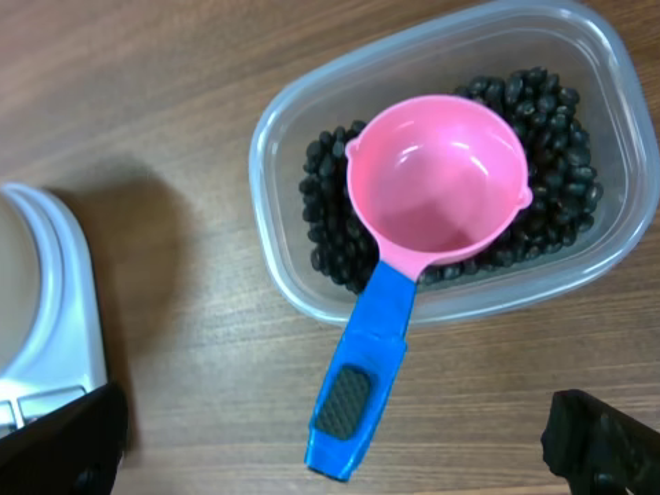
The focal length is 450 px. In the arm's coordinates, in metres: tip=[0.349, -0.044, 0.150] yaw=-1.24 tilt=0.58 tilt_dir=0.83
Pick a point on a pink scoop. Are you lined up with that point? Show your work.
Pink scoop: at (437, 169)
Where the gripper would land: (404, 353)
Error right in the image ≈ 0.009 m
Error up in the image ≈ 0.082 m
Image right, in the arm's axes = (cos(yaw), sin(yaw)) = (cos(-1.24), sin(-1.24)) = (0.325, -0.946)
Image up, in the arm's axes = (-sin(yaw), cos(yaw)) = (0.946, 0.325)
Move = error right × image right + error up × image up = 0.009 × (0.325, -0.946) + 0.082 × (0.946, 0.325) = (0.080, 0.018) m
Goal = tip + move = (0.349, -0.044) + (0.080, 0.018) = (0.429, -0.026) m
Length of the move = √(0.080² + 0.018²) = 0.082 m
Lined up (within 0.02 m)? 0.082 ≥ 0.02, so no
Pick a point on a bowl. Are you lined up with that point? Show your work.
Bowl: at (502, 36)
Where the gripper would land: (404, 353)
Error right in the image ≈ 0.038 m
Error up in the image ≈ 0.130 m
Image right, in the arm's axes = (cos(yaw), sin(yaw)) = (cos(-1.24), sin(-1.24)) = (0.325, -0.946)
Image up, in the arm's axes = (-sin(yaw), cos(yaw)) = (0.946, 0.325)
Move = error right × image right + error up × image up = 0.038 × (0.325, -0.946) + 0.130 × (0.946, 0.325) = (0.135, 0.006) m
Goal = tip + move = (0.349, -0.044) + (0.135, 0.006) = (0.484, -0.038) m
Length of the move = √(0.135² + 0.006²) = 0.135 m
Lined up (within 0.02 m)? 0.135 ≥ 0.02, so no
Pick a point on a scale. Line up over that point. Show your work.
Scale: at (55, 370)
Where the gripper would land: (404, 353)
Error right in the image ≈ -0.254 m
Error up in the image ≈ -0.038 m
Image right, in the arm's axes = (cos(yaw), sin(yaw)) = (cos(-1.24), sin(-1.24)) = (0.325, -0.946)
Image up, in the arm's axes = (-sin(yaw), cos(yaw)) = (0.946, 0.325)
Move = error right × image right + error up × image up = -0.254 × (0.325, -0.946) + (-0.038) × (0.946, 0.325) = (-0.118, 0.228) m
Goal = tip + move = (0.349, -0.044) + (-0.118, 0.228) = (0.231, 0.184) m
Length of the move = √((-0.118)² + 0.228²) = 0.257 m
Lined up to begin with (within 0.02 m)? 0.257 ≥ 0.02, so no
